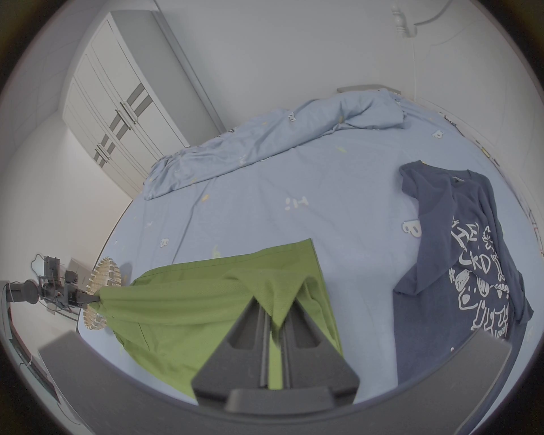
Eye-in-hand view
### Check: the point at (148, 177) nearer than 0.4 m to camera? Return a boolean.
false

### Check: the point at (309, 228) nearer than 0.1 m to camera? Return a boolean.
false

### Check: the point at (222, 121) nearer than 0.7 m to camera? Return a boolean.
false

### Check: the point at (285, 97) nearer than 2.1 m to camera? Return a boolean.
true

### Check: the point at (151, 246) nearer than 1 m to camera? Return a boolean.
true

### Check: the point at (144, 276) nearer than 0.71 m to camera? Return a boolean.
true

